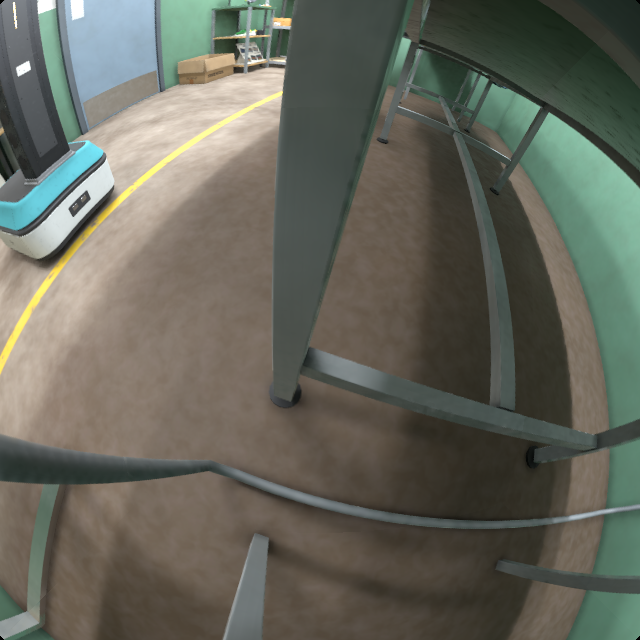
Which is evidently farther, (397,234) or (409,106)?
(409,106)

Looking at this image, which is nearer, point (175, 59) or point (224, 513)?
point (224, 513)

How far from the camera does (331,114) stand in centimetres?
8.9

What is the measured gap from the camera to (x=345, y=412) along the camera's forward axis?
561 mm

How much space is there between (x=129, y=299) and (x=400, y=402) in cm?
69.2

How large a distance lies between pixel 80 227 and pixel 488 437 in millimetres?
1499

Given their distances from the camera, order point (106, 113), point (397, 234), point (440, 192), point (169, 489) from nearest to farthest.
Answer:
point (169, 489), point (397, 234), point (440, 192), point (106, 113)

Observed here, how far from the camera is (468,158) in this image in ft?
2.853

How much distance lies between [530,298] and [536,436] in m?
0.746

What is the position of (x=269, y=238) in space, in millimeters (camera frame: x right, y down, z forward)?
(-149, -241, 768)

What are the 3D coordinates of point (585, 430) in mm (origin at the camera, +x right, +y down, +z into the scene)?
(1002, 417, 608)

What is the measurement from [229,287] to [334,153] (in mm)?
611

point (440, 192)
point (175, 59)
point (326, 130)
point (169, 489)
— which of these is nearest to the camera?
point (326, 130)

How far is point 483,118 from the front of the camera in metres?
2.394

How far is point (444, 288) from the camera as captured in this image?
785mm

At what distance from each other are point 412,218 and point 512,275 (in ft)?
1.571

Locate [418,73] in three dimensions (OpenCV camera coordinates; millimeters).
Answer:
(1229, -3076, 2227)

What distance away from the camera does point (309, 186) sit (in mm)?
123

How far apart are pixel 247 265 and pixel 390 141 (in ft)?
4.064

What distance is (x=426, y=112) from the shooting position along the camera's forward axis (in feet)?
6.475

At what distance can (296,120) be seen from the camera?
3.72 inches

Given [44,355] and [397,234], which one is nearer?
[44,355]

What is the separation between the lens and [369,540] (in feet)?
1.399
